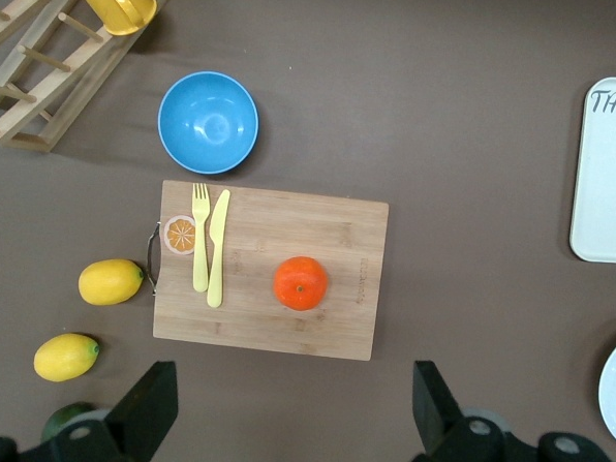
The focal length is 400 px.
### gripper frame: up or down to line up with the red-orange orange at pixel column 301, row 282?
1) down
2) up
1) down

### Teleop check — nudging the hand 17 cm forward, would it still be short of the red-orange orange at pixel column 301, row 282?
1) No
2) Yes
2) Yes

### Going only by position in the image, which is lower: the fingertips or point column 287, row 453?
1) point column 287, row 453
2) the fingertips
1) point column 287, row 453

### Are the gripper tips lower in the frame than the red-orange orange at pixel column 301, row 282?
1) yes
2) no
1) yes

